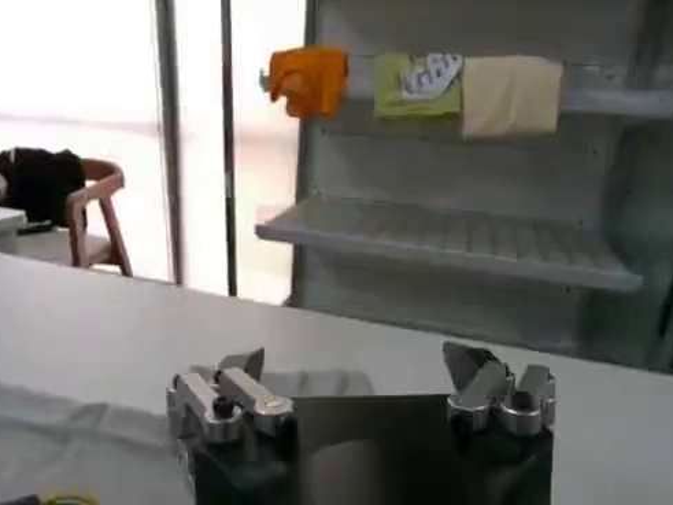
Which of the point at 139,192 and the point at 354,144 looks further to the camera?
the point at 139,192

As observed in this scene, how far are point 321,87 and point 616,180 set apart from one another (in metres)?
0.822

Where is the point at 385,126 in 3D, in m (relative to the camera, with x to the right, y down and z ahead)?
(0.149, -0.375, 1.366)

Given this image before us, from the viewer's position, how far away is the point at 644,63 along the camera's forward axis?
1.117m

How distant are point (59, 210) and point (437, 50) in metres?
1.570

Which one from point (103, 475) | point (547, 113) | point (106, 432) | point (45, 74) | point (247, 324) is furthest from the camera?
point (45, 74)

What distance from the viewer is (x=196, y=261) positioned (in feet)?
6.619

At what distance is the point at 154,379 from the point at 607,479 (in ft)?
1.301

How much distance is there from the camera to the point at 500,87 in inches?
36.36

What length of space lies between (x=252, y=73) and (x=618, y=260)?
52.79 inches

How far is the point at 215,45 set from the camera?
5.644 feet

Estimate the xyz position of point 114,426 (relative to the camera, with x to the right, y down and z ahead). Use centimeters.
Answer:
(-18.0, 14.1, 36.8)

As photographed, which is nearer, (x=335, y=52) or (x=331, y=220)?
(x=335, y=52)

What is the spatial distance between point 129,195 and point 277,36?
3.303 ft

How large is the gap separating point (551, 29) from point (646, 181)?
479 millimetres

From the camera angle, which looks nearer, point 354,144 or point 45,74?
point 354,144

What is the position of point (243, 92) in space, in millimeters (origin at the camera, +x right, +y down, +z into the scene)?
(-348, -597, 1720)

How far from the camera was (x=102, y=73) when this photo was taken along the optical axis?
1.957 m

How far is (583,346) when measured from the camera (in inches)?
51.70

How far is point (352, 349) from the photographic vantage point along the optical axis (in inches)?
19.70

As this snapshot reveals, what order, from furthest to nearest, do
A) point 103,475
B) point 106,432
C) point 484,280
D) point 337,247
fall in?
point 484,280 → point 337,247 → point 106,432 → point 103,475

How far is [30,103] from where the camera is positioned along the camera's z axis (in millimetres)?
2129

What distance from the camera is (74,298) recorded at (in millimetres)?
591
